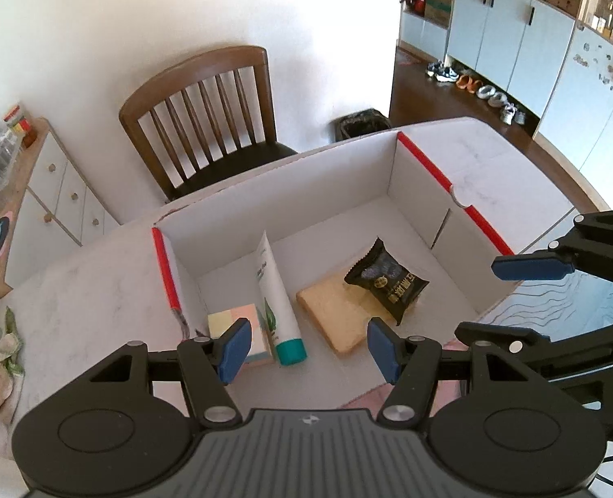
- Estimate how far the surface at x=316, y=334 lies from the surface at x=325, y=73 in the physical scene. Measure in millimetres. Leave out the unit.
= 1001
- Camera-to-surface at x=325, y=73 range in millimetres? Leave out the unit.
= 980
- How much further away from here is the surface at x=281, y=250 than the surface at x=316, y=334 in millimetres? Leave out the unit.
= 60
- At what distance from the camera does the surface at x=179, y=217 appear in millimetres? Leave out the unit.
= 263
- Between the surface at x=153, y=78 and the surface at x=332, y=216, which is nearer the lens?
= surface at x=332, y=216
